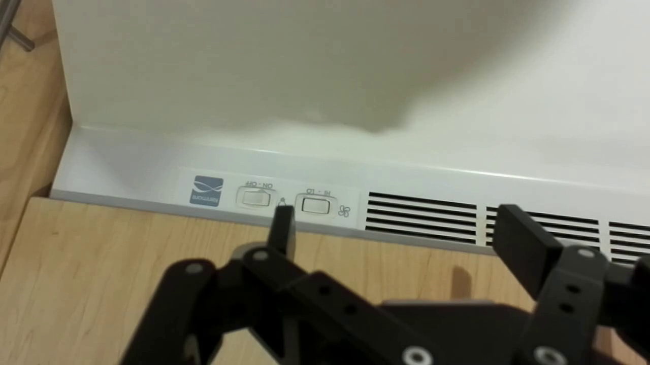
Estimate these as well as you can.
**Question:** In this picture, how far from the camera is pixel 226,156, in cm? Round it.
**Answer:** 30 centimeters

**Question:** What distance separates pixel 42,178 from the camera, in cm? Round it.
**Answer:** 29 centimeters

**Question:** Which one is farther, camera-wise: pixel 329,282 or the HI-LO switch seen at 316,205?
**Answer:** the HI-LO switch seen at 316,205

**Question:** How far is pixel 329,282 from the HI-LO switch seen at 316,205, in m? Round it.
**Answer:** 0.19 meters

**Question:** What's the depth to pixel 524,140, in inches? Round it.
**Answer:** 10 inches

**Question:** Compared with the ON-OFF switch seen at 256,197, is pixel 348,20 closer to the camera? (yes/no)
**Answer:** yes

